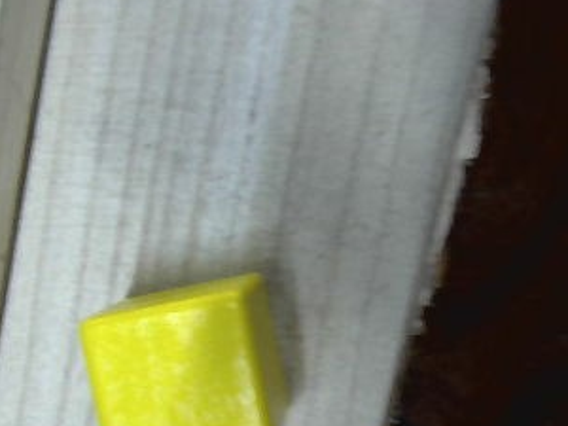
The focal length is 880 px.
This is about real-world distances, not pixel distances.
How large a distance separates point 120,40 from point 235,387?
0.122 meters

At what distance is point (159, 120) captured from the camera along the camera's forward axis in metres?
0.294

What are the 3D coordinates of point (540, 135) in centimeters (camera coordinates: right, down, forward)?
(6.0, -1.8, 20.2)

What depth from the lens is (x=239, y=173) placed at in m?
0.293

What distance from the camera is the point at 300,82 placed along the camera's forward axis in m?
0.289

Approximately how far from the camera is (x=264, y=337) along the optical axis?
0.263m

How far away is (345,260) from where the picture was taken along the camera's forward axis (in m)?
0.291

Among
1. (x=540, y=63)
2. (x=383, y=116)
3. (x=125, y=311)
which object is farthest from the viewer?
(x=383, y=116)

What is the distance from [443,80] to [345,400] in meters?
0.111

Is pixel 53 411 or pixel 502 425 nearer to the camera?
pixel 502 425

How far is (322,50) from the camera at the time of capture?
28.8 cm

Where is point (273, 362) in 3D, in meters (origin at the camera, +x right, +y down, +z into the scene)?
(-0.003, 0.047, 0.273)

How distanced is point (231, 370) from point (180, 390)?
1.6 cm

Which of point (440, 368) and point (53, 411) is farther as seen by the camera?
point (53, 411)

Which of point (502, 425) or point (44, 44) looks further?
point (44, 44)

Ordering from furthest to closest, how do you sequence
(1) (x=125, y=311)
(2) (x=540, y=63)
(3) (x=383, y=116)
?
1. (3) (x=383, y=116)
2. (1) (x=125, y=311)
3. (2) (x=540, y=63)

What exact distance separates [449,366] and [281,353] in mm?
98

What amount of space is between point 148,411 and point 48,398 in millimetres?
68

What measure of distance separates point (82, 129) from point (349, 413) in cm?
13.0

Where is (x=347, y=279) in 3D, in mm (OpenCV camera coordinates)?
(21, 22, 291)

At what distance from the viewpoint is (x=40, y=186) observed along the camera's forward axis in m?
0.297

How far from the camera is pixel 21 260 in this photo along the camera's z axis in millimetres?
299

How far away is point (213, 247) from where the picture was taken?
0.295 metres
